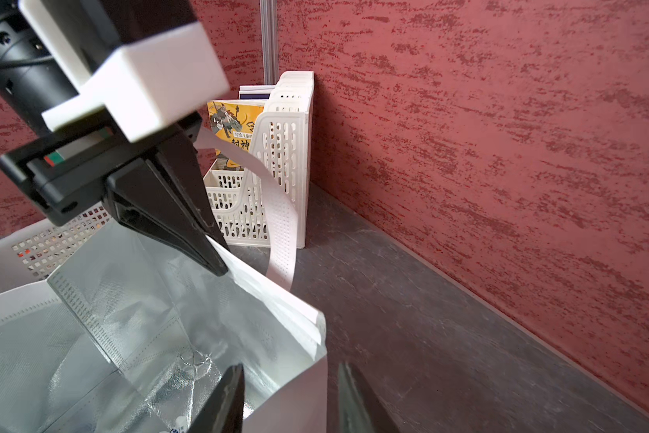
Compute the distance between the fingertips and the bag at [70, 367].
A. 0.512 m
B. 0.274 m
C. 0.147 m
D. 0.078 m
Answer:
B
